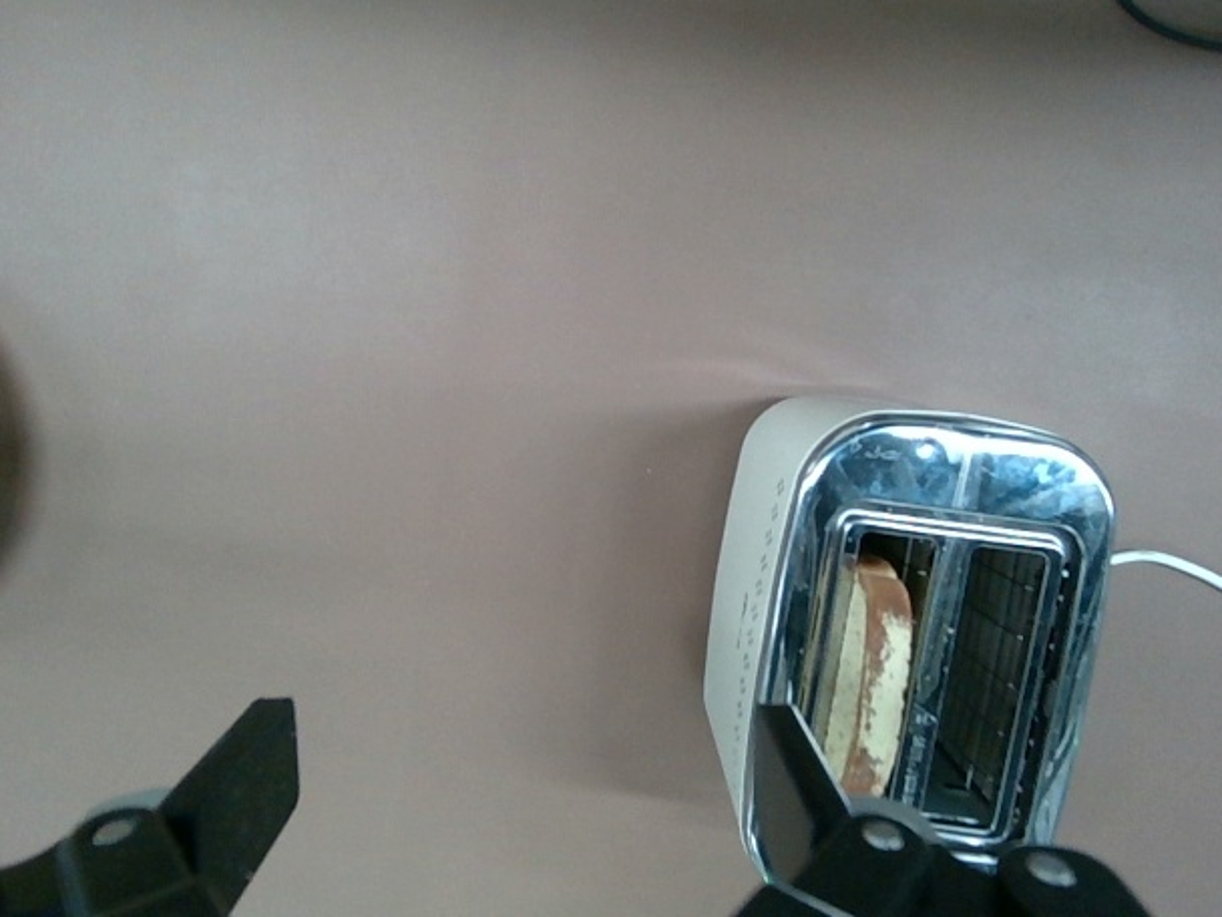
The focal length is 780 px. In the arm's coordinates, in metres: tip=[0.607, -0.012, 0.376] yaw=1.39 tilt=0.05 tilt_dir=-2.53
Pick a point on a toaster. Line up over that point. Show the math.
Toaster: at (915, 556)
Spot straight below the gripper: (584, 481)
Gap right in the image ≈ 0.162 m
Gap up in the image ≈ -0.014 m
Image right, in the arm's axes = (cos(yaw), sin(yaw)) = (cos(1.39), sin(1.39)) = (0.180, 0.984)
Image up, in the arm's axes = (-sin(yaw), cos(yaw)) = (-0.984, 0.180)
Move = gap right * image right + gap up * image up = 0.162 * (0.180, 0.984) + (-0.014) * (-0.984, 0.180) = (0.043, 0.157) m
New position = tip + move = (0.607, -0.012) + (0.043, 0.157) = (0.650, 0.145) m
Length of the move = sqrt(0.043^2 + 0.157^2) = 0.163 m
Lined up already (within 0.02 m)? 0.163 >= 0.02, so no
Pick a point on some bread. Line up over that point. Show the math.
Bread: at (871, 636)
Spot straight below the gripper: (584, 481)
Gap right in the image ≈ 0.131 m
Gap up in the image ≈ -0.041 m
Image right, in the arm's axes = (cos(yaw), sin(yaw)) = (cos(1.39), sin(1.39)) = (0.180, 0.984)
Image up, in the arm's axes = (-sin(yaw), cos(yaw)) = (-0.984, 0.180)
Move = gap right * image right + gap up * image up = 0.131 * (0.180, 0.984) + (-0.041) * (-0.984, 0.180) = (0.064, 0.122) m
New position = tip + move = (0.607, -0.012) + (0.064, 0.122) = (0.671, 0.110) m
Length of the move = sqrt(0.064^2 + 0.122^2) = 0.138 m
Lined up already (within 0.02 m)? 0.138 >= 0.02, so no
